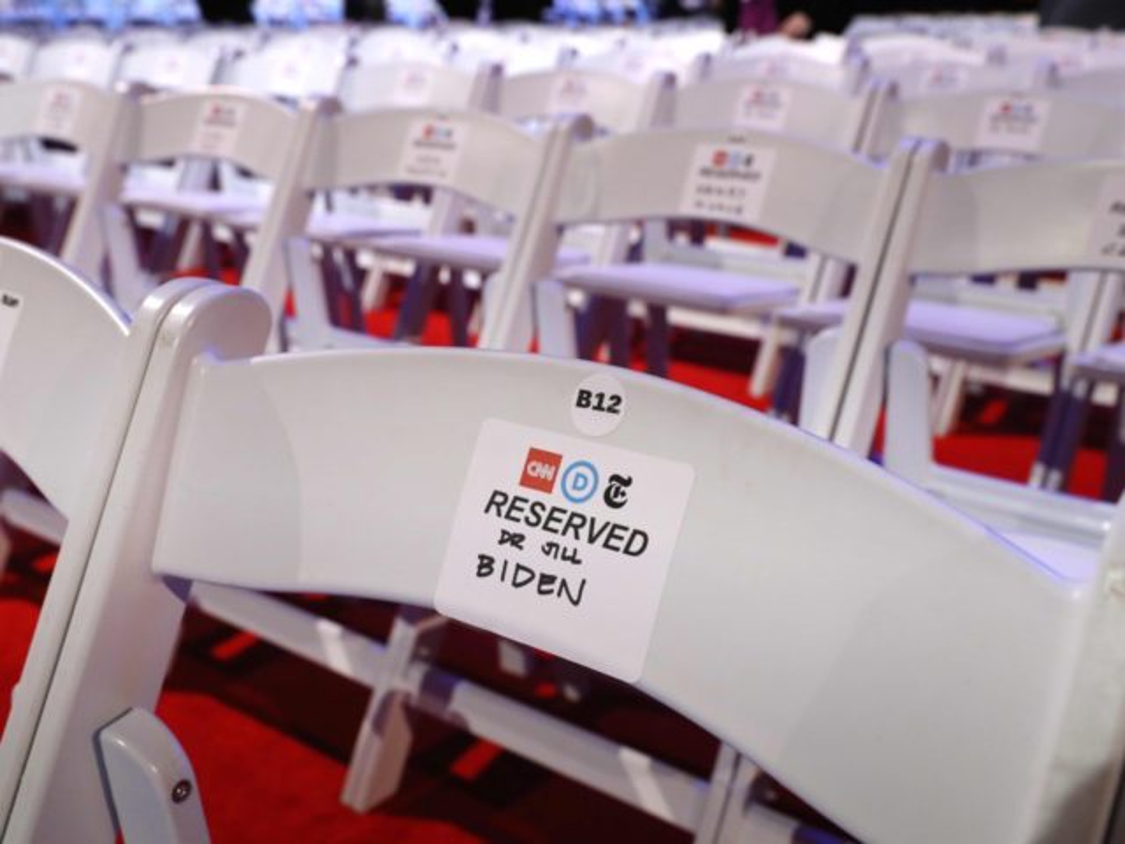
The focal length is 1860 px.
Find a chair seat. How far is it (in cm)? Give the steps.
Location: (955, 331)
Endpoints: (779, 313), (1064, 341)
Size in pixels = sqrt((1064 - 779)^2 + (341 - 313)^2) = 286 px
Physical size ≈ 36.9 cm
Distance = focal length * physical size / size in pixels = 1860 * 36.9 / 286 = 240.0 cm
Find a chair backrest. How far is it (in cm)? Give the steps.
Location: (463, 173)
Endpoints: (322, 130), (558, 232)
Size in pixels = sqrt((558 - 322)^2 + (232 - 130)^2) = 257 px
Physical size ≈ 33.4 cm
Distance = focal length * physical size / size in pixels = 1860 * 33.4 / 257 = 241.7 cm
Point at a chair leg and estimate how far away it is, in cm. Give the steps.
Location: (389, 714)
Endpoints: (361, 811), (420, 609)
Size in pixels = sqrt((420 - 361)^2 + (811 - 609)^2) = 210 px
Physical size ≈ 23.4 cm
Distance = focal length * physical size / size in pixels = 1860 * 23.4 / 210 = 207.3 cm
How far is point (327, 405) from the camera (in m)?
1.416
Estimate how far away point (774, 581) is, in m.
1.311
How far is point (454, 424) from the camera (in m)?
1.385
